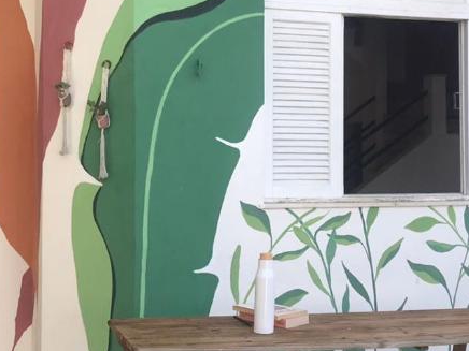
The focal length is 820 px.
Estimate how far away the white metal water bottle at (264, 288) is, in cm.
302.7
